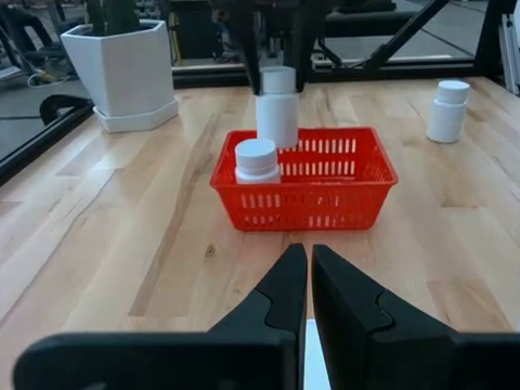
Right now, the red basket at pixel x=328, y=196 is 7.5 inches from the gripper tips.
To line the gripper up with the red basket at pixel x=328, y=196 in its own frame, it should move 1.3 inches right and 1.7 inches down.
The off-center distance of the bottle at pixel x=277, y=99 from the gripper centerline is 0.4 inches left.
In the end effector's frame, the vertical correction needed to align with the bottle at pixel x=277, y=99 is 1.3 inches up.
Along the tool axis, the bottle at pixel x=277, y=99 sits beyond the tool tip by 8.8 inches.
